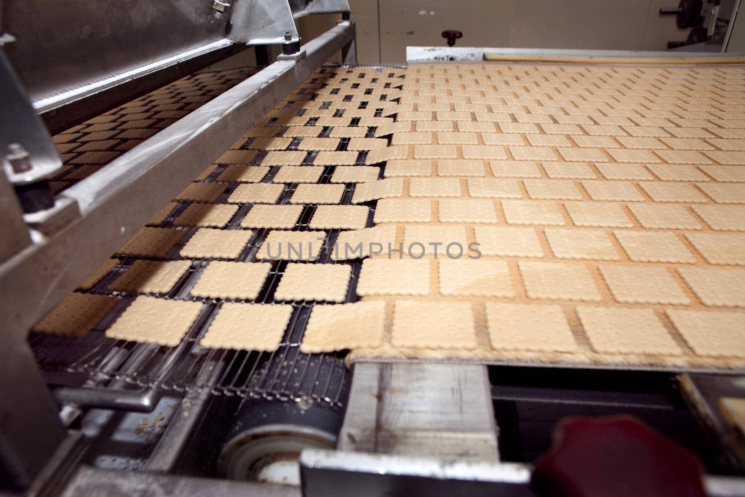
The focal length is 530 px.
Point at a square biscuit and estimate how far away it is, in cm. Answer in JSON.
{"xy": [626, 331], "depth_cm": 37.4}
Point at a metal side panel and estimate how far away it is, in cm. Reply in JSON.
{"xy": [421, 411], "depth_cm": 31.9}
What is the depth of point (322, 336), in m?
0.39
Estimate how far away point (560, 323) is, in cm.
38.3
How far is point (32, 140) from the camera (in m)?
0.27
